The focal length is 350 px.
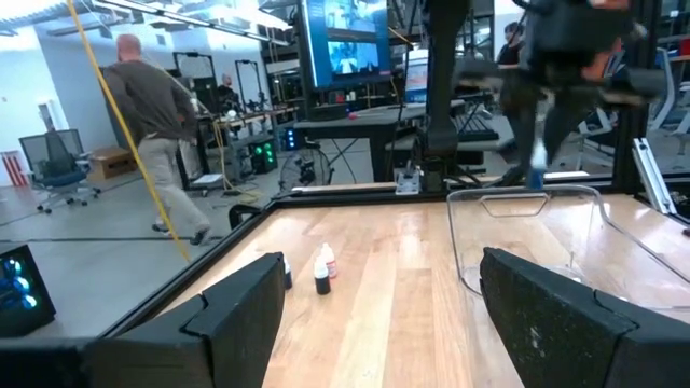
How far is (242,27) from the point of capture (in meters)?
4.932

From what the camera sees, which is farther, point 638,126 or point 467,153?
point 467,153

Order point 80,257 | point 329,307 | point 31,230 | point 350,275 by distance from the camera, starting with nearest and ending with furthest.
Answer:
point 329,307 < point 350,275 < point 80,257 < point 31,230

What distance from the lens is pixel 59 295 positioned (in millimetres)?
2173

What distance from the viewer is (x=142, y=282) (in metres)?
2.204

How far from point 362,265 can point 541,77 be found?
1.074 ft

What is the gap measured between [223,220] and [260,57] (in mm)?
2957

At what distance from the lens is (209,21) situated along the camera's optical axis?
475.5cm

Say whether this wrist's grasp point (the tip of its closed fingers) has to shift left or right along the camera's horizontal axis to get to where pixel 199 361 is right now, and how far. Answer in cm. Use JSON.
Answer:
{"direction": "left", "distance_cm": 3.5}

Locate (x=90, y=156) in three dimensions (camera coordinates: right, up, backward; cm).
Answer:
(-338.3, 54.2, -453.0)

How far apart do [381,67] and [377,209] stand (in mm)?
960

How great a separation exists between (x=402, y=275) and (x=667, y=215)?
0.464 meters

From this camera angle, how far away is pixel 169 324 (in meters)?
0.062

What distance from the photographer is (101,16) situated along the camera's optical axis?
4.482 metres

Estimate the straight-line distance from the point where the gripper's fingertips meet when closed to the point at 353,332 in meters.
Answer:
0.293

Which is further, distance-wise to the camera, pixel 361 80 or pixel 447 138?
pixel 361 80

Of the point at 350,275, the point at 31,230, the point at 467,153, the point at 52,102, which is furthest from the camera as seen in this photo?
the point at 52,102

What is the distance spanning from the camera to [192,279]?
519 mm

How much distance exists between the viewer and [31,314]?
1905mm

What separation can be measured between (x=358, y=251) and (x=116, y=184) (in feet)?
18.066

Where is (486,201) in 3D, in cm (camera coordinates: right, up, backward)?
(28.2, -0.6, -70.8)

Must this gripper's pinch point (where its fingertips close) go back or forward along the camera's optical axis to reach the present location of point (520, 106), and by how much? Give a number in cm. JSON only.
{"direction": "forward", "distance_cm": 22.3}

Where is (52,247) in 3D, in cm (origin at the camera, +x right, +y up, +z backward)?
(-258.8, -43.1, -302.0)

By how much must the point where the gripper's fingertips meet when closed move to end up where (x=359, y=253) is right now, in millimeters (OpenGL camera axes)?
(8, -69, -441)

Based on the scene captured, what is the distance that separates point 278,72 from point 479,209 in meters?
4.827

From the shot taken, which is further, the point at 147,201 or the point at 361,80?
the point at 147,201

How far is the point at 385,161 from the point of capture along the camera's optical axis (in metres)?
1.153
